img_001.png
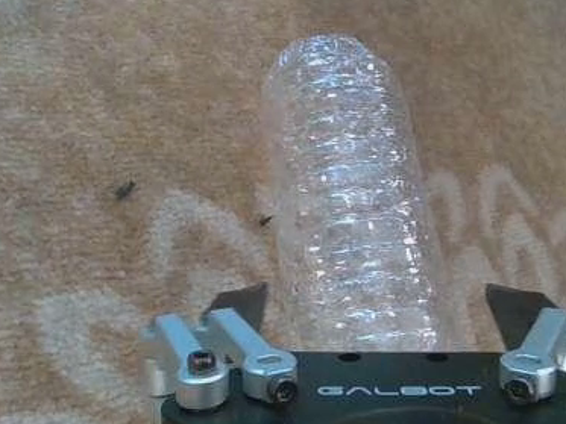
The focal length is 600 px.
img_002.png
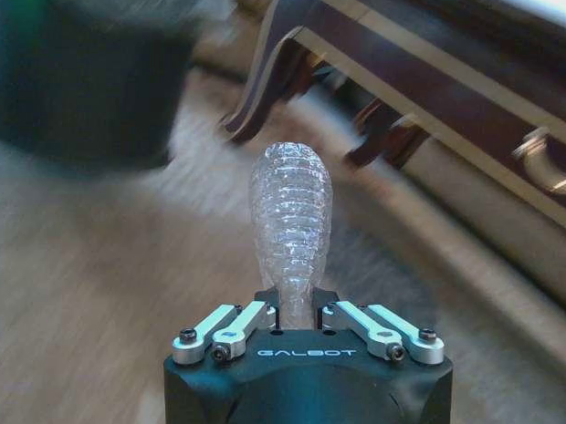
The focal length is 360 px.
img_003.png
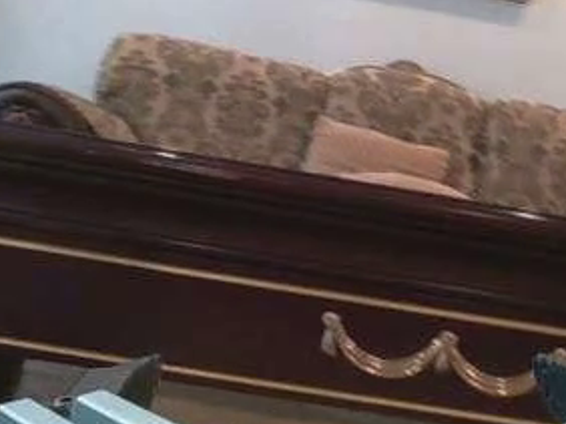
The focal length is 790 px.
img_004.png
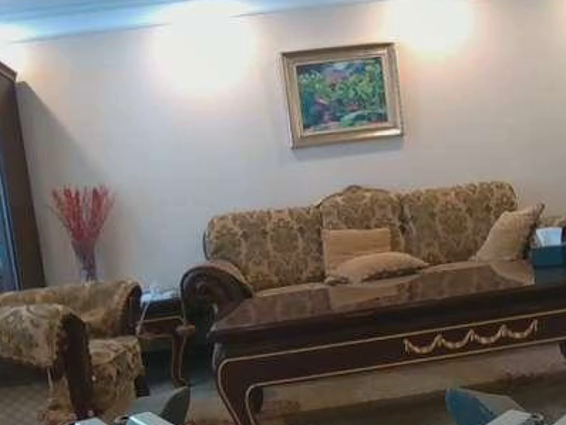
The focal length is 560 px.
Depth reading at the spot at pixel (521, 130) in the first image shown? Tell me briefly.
Roughly 14.6 inches.
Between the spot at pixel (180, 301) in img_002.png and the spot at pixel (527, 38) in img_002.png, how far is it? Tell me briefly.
Close to 23.6 inches.
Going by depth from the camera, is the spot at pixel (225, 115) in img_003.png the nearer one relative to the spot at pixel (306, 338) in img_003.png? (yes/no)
no
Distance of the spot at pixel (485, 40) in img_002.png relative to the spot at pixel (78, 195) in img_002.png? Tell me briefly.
Around 25.5 inches.
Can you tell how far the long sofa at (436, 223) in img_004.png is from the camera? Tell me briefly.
Looks like 144.3 inches.
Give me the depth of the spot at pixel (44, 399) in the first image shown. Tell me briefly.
8.0 inches, roughly.
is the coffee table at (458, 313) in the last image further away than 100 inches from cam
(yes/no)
no
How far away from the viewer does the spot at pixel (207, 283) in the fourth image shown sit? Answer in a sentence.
Its depth is about 117.9 inches.
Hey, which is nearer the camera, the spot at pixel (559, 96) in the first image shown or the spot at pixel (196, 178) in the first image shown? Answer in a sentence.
The spot at pixel (196, 178) in the first image shown sits closer.
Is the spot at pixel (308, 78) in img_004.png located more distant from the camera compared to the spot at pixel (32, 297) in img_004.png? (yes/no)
yes
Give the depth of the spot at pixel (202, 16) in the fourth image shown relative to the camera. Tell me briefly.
158.2 inches, roughly.
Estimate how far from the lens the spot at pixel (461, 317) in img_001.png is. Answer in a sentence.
I'd say 11.2 inches.
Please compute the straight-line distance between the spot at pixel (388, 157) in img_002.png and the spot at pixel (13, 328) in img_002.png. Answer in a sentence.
I'd say 71.3 inches.
